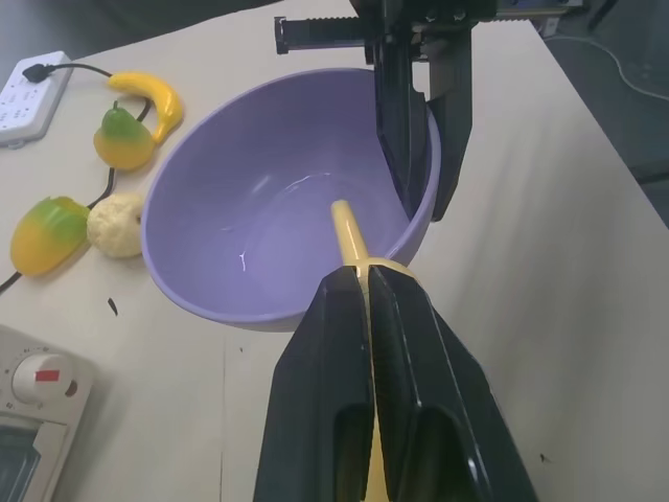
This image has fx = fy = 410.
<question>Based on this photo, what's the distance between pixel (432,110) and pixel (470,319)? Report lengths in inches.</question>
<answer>7.8 in</answer>
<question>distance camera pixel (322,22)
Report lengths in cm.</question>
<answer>16.9 cm</answer>
